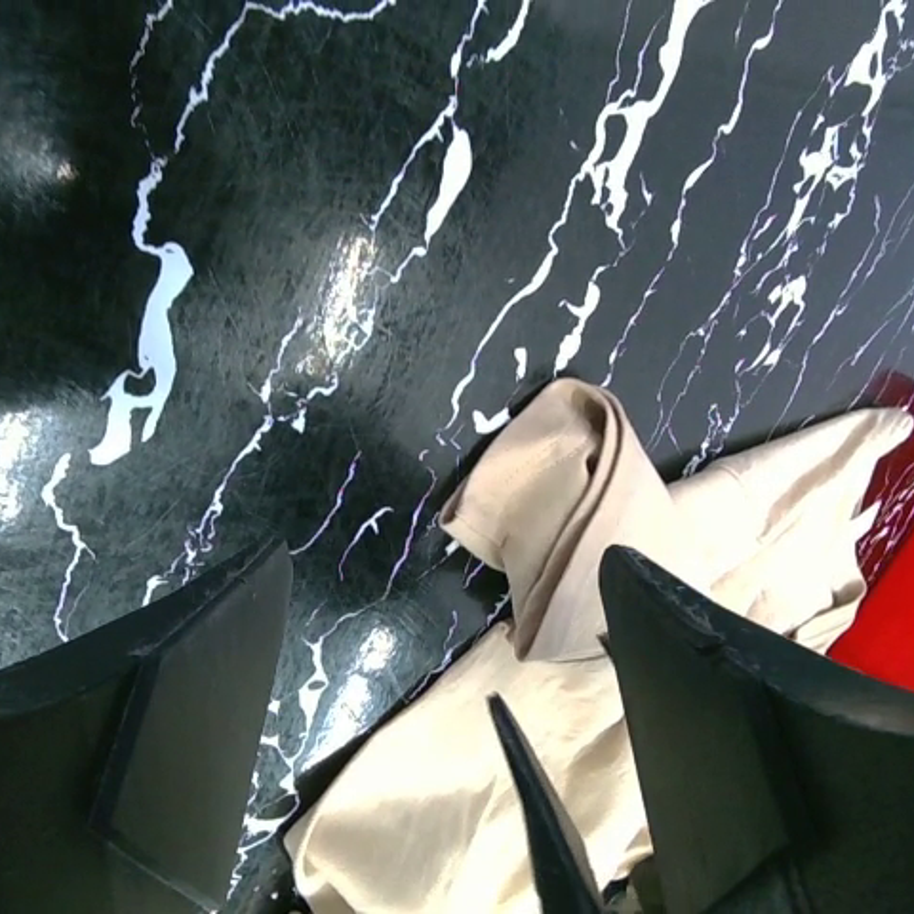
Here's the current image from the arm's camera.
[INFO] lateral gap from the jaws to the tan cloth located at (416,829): Left: 15 mm
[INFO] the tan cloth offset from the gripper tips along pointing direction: 5 mm
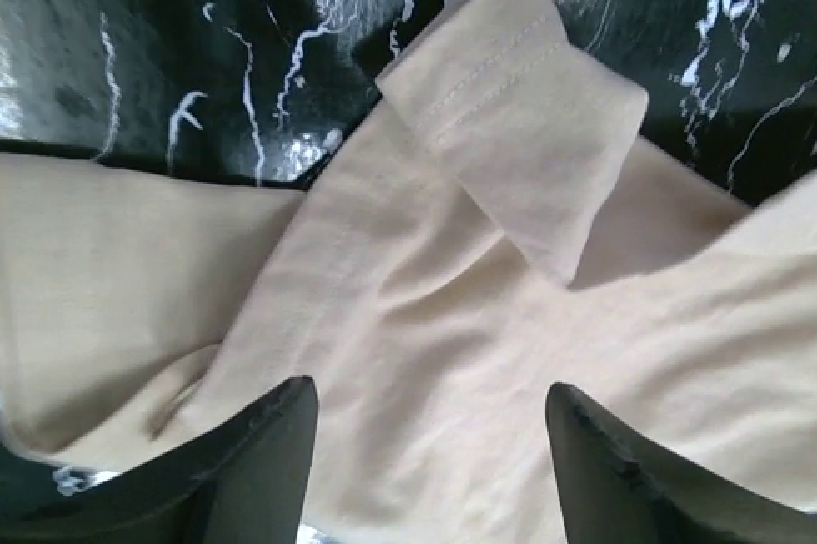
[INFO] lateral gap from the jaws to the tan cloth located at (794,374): Right: 166 mm
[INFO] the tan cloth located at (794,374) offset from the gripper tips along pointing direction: 91 mm
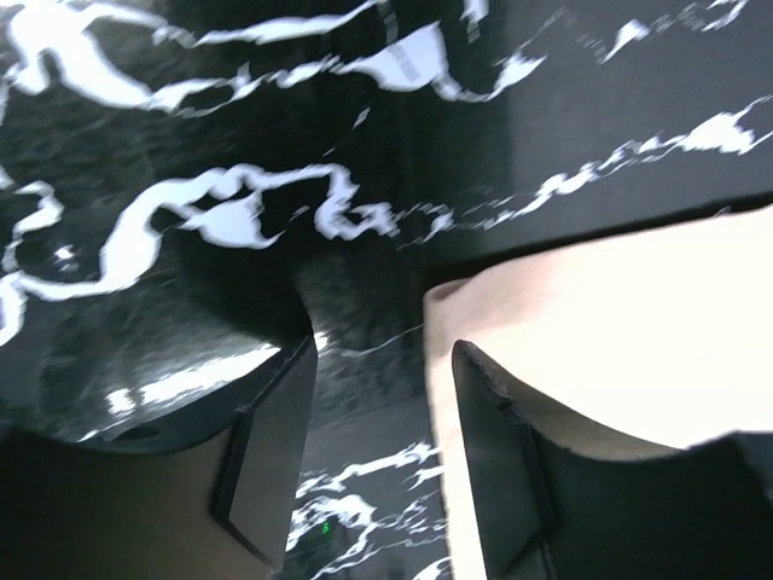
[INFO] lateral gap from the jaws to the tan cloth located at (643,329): Right: 105 mm
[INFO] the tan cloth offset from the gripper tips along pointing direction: 31 mm
